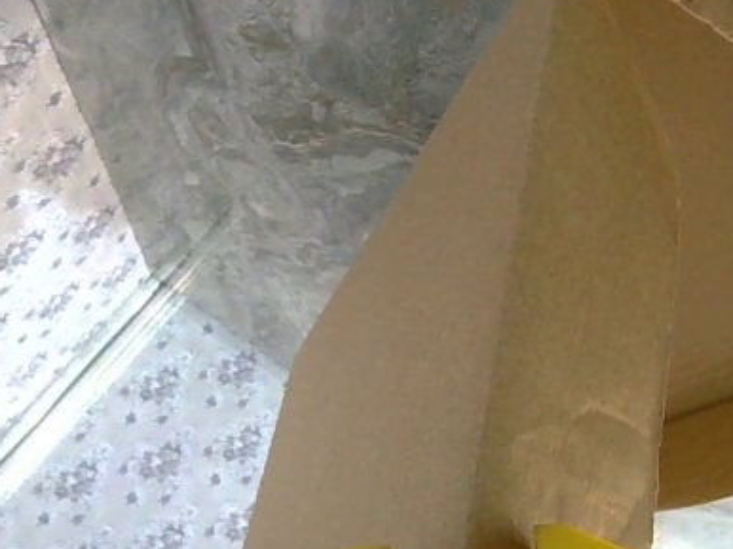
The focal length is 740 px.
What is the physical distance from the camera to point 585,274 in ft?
0.376

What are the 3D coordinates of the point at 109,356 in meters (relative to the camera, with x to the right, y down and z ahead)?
(-0.284, 0.092, 0.857)

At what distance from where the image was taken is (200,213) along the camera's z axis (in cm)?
59.9

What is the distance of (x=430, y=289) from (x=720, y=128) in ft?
0.389

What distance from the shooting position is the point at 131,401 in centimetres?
85.6

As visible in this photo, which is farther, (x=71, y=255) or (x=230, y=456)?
(x=230, y=456)

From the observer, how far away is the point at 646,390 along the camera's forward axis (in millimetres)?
121

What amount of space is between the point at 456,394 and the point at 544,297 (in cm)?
1.9

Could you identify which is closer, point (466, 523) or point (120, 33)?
point (466, 523)

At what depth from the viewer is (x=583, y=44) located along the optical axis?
0.424 feet

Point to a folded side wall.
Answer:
(504, 276)

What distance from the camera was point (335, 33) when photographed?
0.309m

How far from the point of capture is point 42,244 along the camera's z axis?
0.647 meters

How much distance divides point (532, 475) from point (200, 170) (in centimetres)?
46.1

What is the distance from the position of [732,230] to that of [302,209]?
0.294 meters

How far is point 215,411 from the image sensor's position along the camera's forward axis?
0.861 m

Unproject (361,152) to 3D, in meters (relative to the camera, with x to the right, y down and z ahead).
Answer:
(-0.002, -0.060, 0.372)

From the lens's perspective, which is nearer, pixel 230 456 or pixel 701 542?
pixel 701 542
